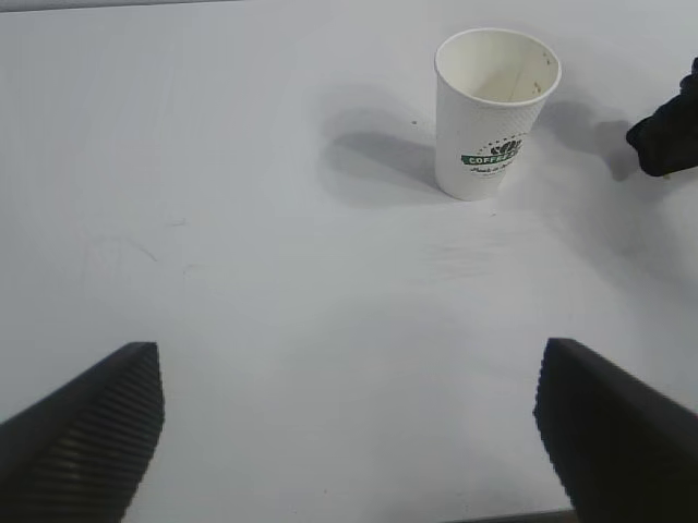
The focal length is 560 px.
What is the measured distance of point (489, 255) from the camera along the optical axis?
0.43 meters

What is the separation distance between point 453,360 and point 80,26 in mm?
524

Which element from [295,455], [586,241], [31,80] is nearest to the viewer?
[295,455]

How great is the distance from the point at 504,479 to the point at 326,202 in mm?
245

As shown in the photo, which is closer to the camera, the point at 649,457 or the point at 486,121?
the point at 649,457

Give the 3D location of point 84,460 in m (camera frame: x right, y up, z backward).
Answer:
(-0.044, -0.034, -0.091)

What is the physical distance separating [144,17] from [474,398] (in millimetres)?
524

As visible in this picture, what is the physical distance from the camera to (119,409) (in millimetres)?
103

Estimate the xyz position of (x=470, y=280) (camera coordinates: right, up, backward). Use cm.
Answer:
(8.6, -2.6, -41.9)

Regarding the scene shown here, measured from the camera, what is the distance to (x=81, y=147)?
1.634 ft

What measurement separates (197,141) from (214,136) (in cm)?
1.5

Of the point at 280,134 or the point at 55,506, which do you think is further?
the point at 280,134

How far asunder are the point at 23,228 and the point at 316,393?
27.1 cm

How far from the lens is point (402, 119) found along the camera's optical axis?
52.7 cm

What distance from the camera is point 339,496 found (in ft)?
1.08

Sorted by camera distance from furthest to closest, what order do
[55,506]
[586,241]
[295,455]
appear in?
[586,241] → [295,455] → [55,506]

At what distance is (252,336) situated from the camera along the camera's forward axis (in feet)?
1.28

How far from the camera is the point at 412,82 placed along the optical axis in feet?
1.83

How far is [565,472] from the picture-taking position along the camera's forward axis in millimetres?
113

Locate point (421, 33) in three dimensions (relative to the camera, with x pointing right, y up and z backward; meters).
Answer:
(0.071, 0.228, -0.605)

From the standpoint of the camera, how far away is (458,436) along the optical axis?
1.148ft

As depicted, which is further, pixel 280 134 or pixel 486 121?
pixel 280 134

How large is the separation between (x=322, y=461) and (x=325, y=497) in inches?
0.80
